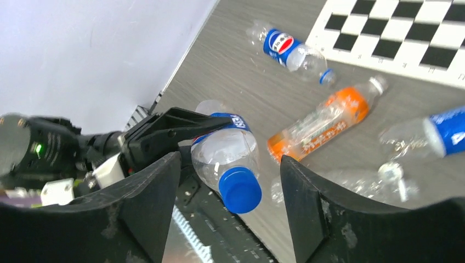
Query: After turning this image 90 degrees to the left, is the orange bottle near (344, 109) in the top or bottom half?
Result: top
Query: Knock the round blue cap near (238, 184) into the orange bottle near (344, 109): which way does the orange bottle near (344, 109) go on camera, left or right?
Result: right
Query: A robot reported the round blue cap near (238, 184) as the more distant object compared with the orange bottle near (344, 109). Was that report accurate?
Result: no
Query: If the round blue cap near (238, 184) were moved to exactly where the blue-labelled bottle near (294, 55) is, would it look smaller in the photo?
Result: yes
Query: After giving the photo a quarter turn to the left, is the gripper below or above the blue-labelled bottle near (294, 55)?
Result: below
